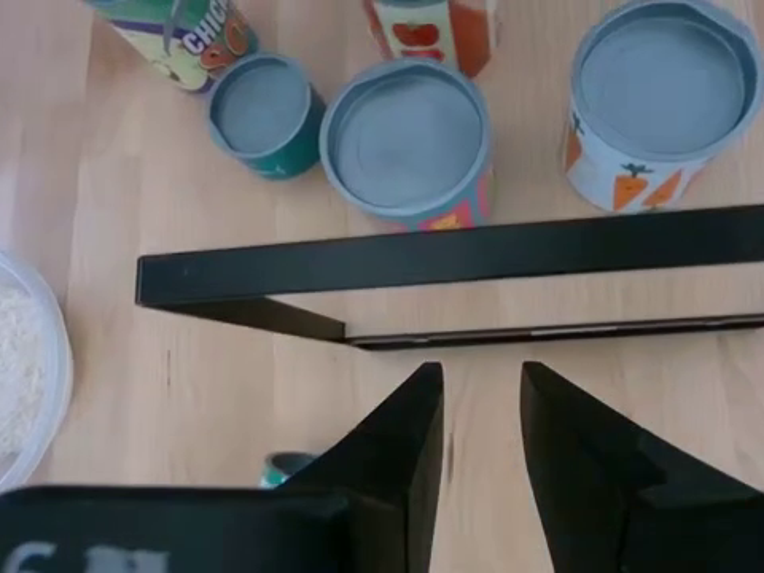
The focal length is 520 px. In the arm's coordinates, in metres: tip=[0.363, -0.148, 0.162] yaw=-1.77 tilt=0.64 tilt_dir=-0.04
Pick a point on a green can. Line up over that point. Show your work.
Green can: at (191, 34)
Spot straight below the gripper: (491, 416)
Gap right in the picture: about -0.159 m
Gap up in the picture: about 0.206 m
Picture right, in the arm's axes = (cos(yaw), sin(yaw)) = (cos(-1.77), sin(-1.77)) = (-0.198, -0.980)
Picture up, in the arm's axes = (-sin(yaw), cos(yaw)) = (0.980, -0.198)
Move = gap right * picture right + gap up * picture up = -0.159 * (-0.198, -0.980) + 0.206 * (0.980, -0.198) = (0.233, 0.115) m
Goal = tip + move = (0.363, -0.148) + (0.233, 0.115) = (0.596, -0.033) m
Distance to move = sqrt(0.233^2 + 0.115^2) = 0.260 m
Lined up to begin with (within 0.02 m)? 0.260 >= 0.02, so no
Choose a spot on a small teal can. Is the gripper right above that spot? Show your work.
Small teal can: at (265, 104)
Spot straight below the gripper: (491, 416)
Gap right in the picture: about -0.123 m
Gap up in the picture: about 0.173 m
Picture right, in the arm's axes = (cos(yaw), sin(yaw)) = (cos(-1.77), sin(-1.77)) = (-0.198, -0.980)
Picture up, in the arm's axes = (-sin(yaw), cos(yaw)) = (0.980, -0.198)
Move = gap right * picture right + gap up * picture up = -0.123 * (-0.198, -0.980) + 0.173 * (0.980, -0.198) = (0.194, 0.086) m
Goal = tip + move = (0.363, -0.148) + (0.194, 0.086) = (0.557, -0.062) m
Distance to move = sqrt(0.194^2 + 0.086^2) = 0.212 m
Lined up (within 0.02 m)? 0.212 >= 0.02, so no
